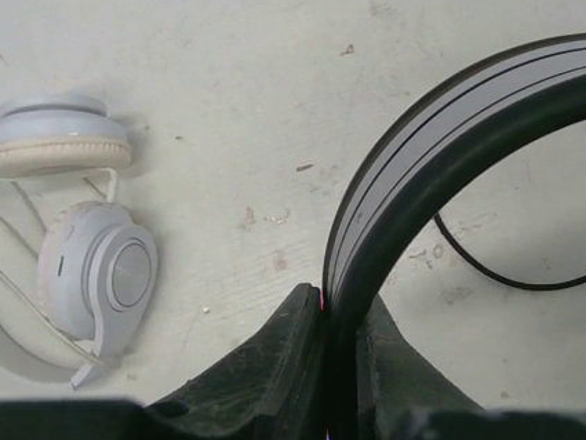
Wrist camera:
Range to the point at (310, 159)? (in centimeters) about 43.5 centimeters
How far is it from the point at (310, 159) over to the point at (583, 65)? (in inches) about 13.1 inches
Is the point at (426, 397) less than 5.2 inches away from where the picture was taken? yes
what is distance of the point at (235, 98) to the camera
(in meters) about 0.452 meters
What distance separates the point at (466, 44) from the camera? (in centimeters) about 42.2 centimeters
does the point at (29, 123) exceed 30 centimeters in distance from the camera yes
